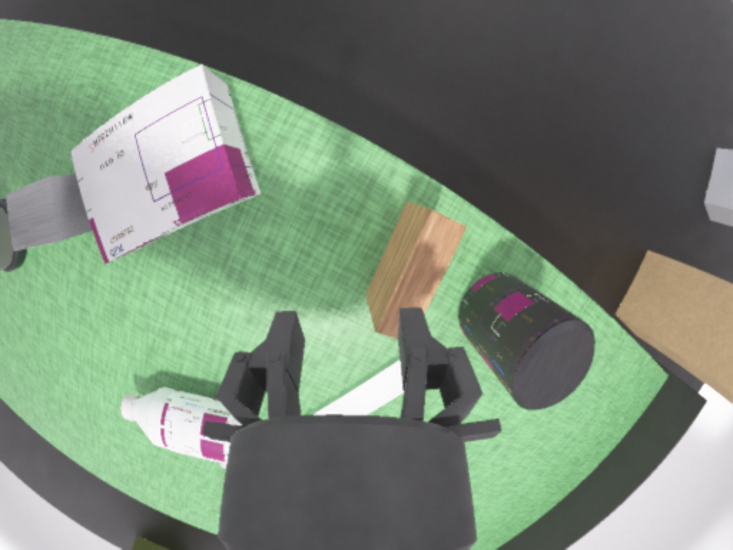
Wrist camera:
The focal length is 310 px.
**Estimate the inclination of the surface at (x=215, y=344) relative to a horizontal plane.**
Approximately 0 degrees.

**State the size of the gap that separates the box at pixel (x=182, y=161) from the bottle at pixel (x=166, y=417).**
Approximately 13.7cm.

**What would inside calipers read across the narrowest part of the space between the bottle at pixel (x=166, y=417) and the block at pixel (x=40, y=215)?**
Approximately 16.3cm.

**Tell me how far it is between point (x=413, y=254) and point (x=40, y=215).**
Approximately 27.8cm.

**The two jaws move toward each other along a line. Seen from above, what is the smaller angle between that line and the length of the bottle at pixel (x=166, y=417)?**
Approximately 12 degrees.

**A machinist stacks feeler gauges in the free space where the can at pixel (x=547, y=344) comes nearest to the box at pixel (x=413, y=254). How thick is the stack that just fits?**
Approximately 5.7cm.

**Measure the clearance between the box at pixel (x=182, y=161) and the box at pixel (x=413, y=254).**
Approximately 10.8cm.

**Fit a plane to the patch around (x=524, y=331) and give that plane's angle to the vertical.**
Approximately 0 degrees.

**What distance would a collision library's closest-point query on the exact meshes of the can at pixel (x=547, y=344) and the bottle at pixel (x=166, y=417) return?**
Approximately 21.0cm.

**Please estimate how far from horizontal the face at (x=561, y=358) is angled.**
Approximately 0 degrees.

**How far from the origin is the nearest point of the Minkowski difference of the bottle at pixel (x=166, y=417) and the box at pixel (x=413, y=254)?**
Approximately 15.2cm.

